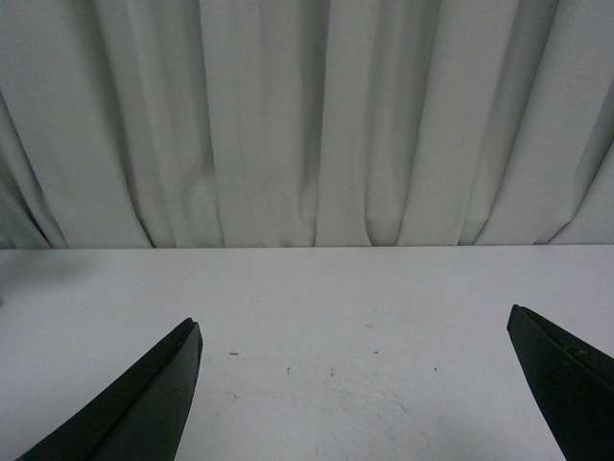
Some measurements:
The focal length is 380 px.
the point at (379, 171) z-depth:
20.8 in.
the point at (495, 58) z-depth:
16.5 in.
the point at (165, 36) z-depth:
16.9 in.
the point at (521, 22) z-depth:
16.8 in.
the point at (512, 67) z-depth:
17.8 in.
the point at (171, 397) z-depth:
3.2 in.
